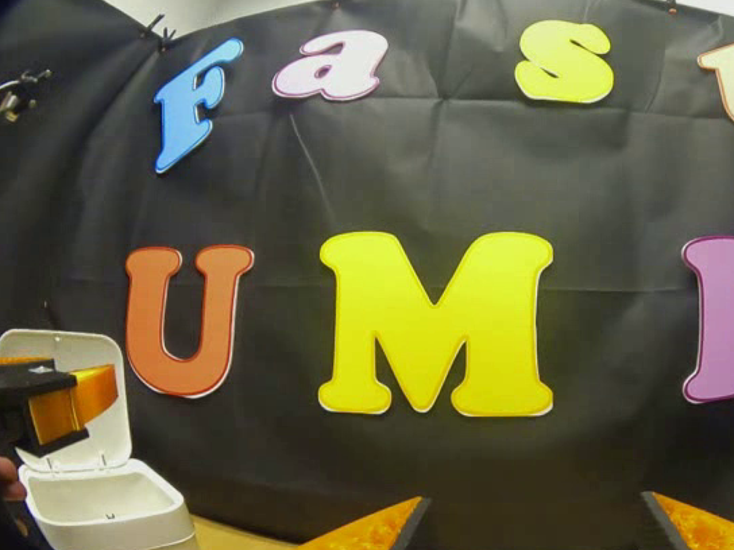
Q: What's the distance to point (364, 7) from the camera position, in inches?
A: 31.8 in
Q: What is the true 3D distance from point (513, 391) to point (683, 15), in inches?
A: 40.8 in
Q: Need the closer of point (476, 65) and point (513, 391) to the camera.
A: Point (513, 391)
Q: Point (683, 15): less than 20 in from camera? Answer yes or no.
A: No
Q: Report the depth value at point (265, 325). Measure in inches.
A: 27.4 in
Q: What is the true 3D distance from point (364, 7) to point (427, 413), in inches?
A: 36.8 in
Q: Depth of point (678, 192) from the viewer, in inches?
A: 21.7 in
